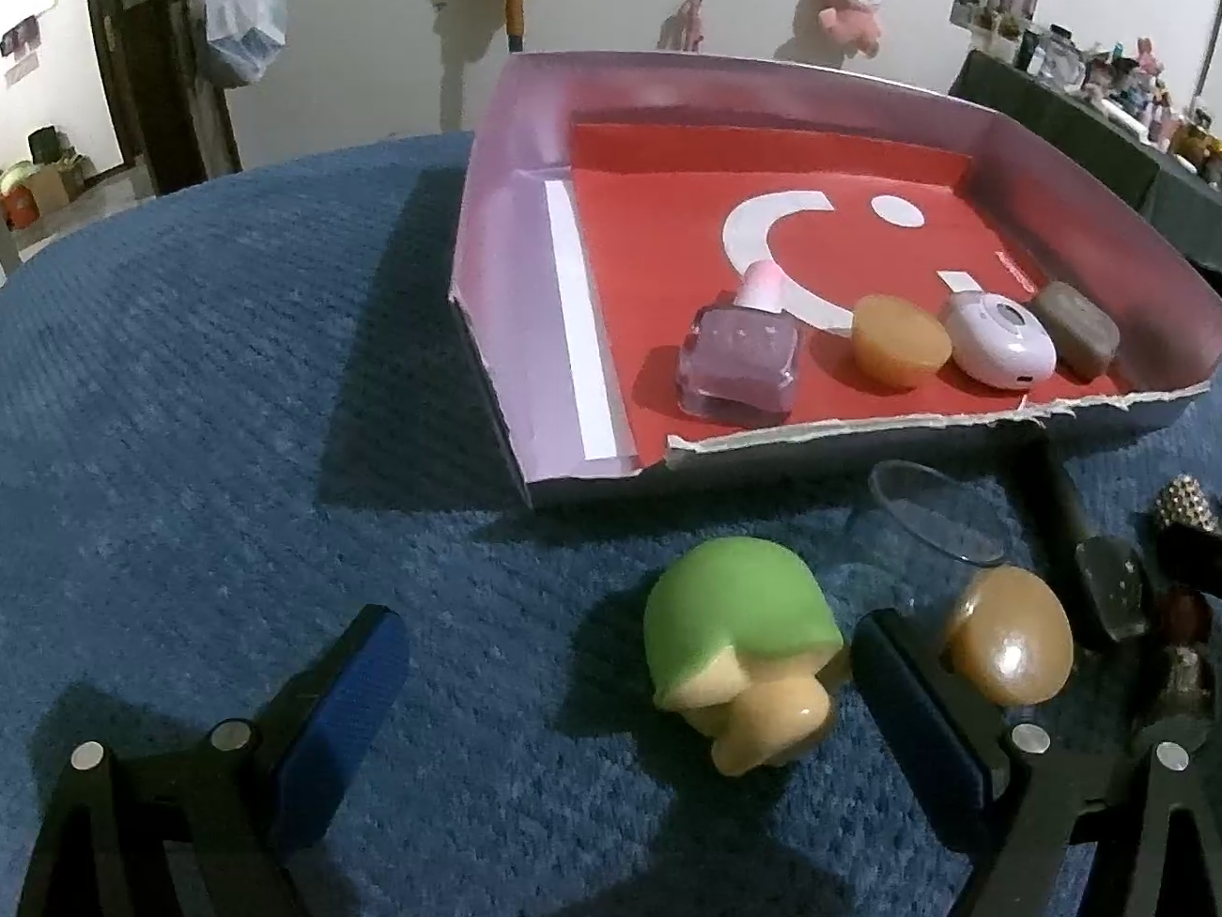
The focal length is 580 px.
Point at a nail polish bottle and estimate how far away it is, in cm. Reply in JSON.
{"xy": [735, 368], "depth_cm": 15.8}
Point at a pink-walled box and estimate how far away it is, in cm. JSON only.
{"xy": [527, 301], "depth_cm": 20.6}
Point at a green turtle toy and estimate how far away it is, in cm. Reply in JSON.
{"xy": [747, 657], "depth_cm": 9.5}
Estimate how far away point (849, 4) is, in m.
0.915
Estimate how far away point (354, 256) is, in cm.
22.9
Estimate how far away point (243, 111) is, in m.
0.961
